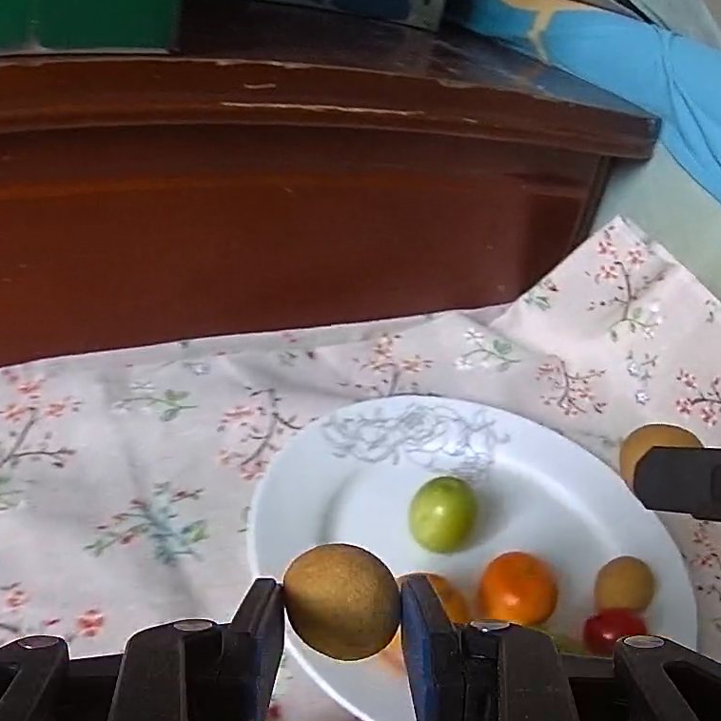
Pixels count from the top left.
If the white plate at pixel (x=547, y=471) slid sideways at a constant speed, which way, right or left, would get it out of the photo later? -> left
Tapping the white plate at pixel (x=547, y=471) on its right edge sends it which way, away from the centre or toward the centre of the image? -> toward the centre
